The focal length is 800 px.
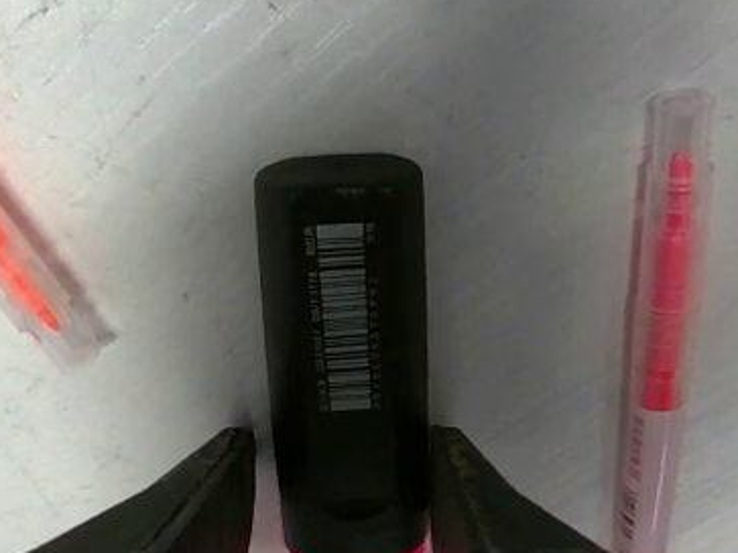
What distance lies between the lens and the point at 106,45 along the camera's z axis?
0.11 m

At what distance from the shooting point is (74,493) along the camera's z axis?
15.1 cm

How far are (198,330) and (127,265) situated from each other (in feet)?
0.05

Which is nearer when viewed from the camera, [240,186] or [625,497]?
[240,186]

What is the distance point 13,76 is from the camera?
0.11 meters

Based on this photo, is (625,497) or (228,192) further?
(625,497)

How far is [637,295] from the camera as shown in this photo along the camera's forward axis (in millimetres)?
134

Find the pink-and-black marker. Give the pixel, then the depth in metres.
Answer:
[344,346], 0.120 metres

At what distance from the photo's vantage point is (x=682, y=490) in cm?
16.0

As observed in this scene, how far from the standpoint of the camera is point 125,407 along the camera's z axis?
14.1 cm

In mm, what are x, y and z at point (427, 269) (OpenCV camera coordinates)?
(9, -1, 130)

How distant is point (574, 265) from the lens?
0.13 meters

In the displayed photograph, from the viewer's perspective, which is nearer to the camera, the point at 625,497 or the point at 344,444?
the point at 344,444

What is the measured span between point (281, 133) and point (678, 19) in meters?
0.06

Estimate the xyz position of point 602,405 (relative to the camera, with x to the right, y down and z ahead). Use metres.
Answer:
(0.043, 0.024, 0.146)

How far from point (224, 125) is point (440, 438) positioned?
2.37 inches

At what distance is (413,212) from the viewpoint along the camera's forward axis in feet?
0.38

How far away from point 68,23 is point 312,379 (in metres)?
0.06
